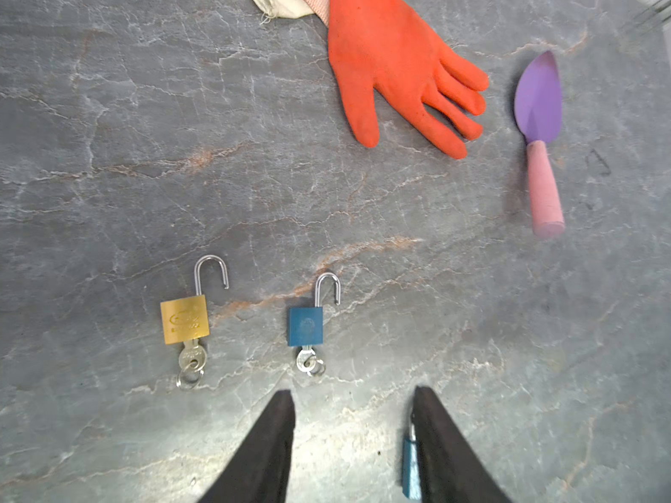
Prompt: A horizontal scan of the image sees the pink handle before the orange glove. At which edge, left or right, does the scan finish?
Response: left

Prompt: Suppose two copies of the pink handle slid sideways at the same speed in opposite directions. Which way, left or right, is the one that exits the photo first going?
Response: right

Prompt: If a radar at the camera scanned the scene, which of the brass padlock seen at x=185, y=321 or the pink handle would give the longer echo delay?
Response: the pink handle

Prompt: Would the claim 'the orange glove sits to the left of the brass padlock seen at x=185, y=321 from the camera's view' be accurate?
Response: no

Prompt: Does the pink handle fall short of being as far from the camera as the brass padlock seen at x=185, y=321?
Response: no

